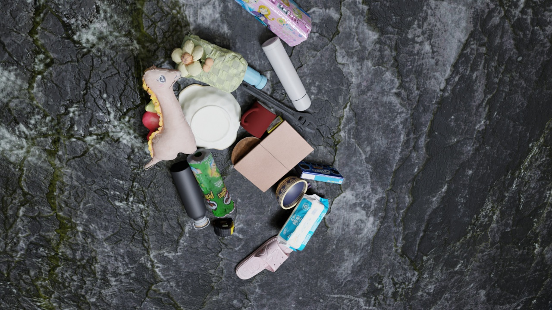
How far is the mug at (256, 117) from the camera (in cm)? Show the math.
Opposite edges: (266, 106), (247, 131)
True size parallel to the image plane ~ 8.9 cm
Apparent size = sqrt((266 - 247)**2 + (131 - 106)**2) = 31 px
Focal length ~ 400 px
Depth = focal length * true size / apparent size = 400 * 8.9 / 31 = 114.8 cm
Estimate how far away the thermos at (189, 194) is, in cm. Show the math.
Opposite edges: (177, 162), (205, 227)
True size parallel to the image plane ~ 21.3 cm
Apparent size = sqrt((205 - 177)**2 + (227 - 162)**2) = 71 px
Depth = focal length * true size / apparent size = 400 * 21.3 / 71 = 120.0 cm
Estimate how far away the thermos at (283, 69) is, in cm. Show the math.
Opposite edges: (268, 39), (304, 110)
True size parallel to the image plane ~ 22.4 cm
Apparent size = sqrt((304 - 268)**2 + (110 - 39)**2) = 80 px
Depth = focal length * true size / apparent size = 400 * 22.4 / 80 = 112.0 cm
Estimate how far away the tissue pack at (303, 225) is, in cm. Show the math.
Opposite edges: (319, 196), (286, 246)
True size parallel to the image plane ~ 19.9 cm
Apparent size = sqrt((319 - 286)**2 + (246 - 196)**2) = 60 px
Depth = focal length * true size / apparent size = 400 * 19.9 / 60 = 132.7 cm
